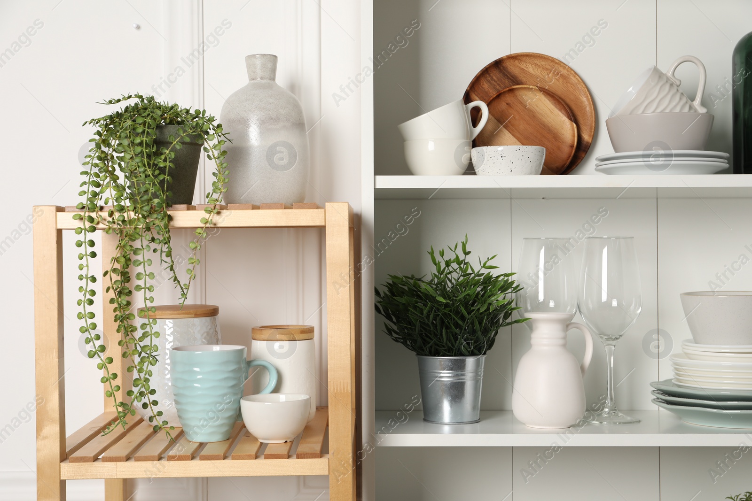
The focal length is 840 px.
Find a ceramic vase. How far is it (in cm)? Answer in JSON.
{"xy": [265, 140], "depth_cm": 100.7}
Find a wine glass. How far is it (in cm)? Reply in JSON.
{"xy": [610, 303], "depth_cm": 102.2}
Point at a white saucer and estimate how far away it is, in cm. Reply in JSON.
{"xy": [666, 170], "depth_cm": 99.2}
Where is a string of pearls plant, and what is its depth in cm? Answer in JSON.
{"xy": [137, 232], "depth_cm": 90.2}
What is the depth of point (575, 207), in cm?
114.2
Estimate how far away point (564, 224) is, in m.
1.141
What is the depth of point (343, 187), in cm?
115.4
